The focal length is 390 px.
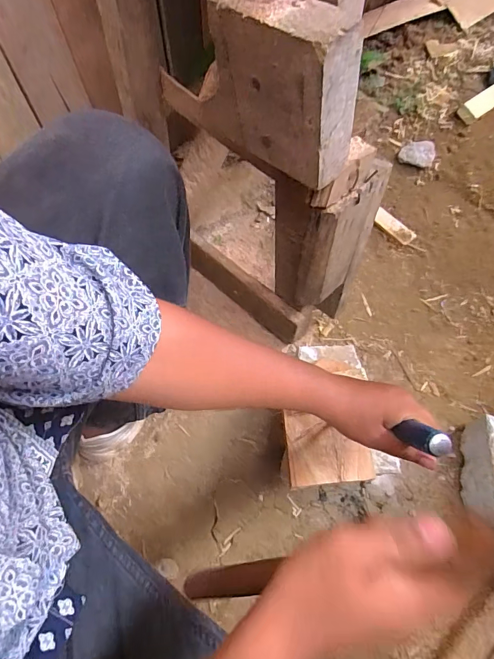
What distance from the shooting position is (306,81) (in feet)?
0.915

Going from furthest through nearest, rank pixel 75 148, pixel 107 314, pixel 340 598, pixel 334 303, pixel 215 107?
pixel 334 303 > pixel 215 107 > pixel 75 148 > pixel 107 314 > pixel 340 598

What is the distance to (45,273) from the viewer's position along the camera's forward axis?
0.231m

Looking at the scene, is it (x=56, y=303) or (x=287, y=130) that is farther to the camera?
(x=287, y=130)

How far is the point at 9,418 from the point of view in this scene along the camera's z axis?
0.312 m

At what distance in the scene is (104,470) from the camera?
644mm

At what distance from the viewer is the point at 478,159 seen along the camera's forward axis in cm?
92.0

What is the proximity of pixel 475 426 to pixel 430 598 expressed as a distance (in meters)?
0.532

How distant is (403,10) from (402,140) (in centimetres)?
56.1

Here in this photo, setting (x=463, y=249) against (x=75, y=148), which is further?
(x=463, y=249)

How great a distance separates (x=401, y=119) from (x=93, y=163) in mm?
934

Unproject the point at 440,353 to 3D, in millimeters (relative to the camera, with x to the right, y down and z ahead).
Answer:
(364, 45, 749)

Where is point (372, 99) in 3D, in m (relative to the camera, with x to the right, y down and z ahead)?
(0.319, -0.590, 1.031)

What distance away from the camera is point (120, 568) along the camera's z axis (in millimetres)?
357

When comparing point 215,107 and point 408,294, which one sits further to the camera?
point 408,294

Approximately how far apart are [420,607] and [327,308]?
0.486 metres

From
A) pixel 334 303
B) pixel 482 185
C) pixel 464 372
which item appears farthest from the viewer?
pixel 482 185

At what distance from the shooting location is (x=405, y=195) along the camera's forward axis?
904mm

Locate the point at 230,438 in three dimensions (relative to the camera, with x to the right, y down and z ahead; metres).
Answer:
(-0.030, 0.190, 0.675)

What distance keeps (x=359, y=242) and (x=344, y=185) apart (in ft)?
0.471

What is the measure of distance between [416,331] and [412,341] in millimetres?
24

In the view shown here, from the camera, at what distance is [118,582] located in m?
0.351

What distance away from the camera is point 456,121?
3.167ft
